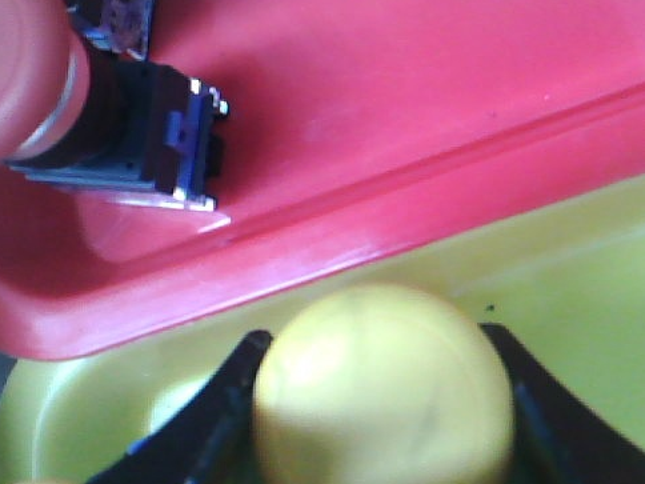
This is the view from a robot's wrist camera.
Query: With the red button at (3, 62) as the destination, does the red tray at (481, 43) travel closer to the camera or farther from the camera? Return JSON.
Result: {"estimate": "closer"}
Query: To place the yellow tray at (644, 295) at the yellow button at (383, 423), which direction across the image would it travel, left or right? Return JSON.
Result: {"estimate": "left"}
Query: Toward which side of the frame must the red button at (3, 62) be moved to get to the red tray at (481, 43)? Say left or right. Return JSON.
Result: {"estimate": "right"}
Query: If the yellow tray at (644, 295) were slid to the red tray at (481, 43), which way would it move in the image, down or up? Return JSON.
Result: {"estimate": "up"}
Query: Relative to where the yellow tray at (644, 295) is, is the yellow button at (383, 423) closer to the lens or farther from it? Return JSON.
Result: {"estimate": "closer"}
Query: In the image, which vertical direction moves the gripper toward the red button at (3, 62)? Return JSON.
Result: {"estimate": "up"}
